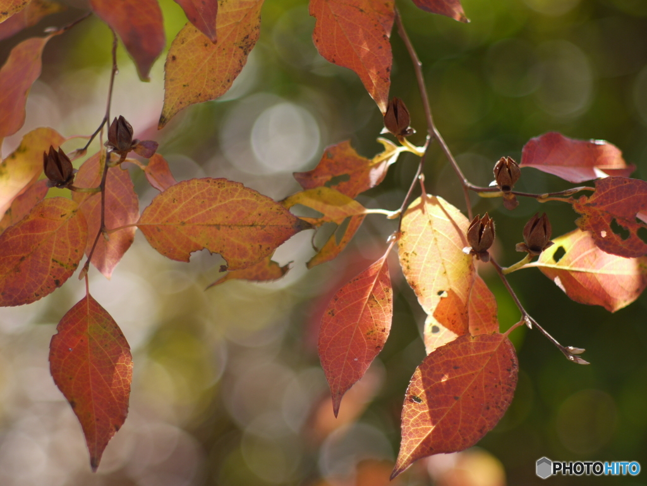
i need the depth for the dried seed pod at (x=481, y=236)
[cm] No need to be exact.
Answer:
26 centimeters.
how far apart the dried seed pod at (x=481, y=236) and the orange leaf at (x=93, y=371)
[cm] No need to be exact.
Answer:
15 centimeters.
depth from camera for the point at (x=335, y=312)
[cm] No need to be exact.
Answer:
26 centimeters.
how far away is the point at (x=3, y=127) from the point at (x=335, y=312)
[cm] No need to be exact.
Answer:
16 centimeters.
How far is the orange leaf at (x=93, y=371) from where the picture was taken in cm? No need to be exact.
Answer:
25 centimeters.
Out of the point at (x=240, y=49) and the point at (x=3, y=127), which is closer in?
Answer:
The point at (x=240, y=49).
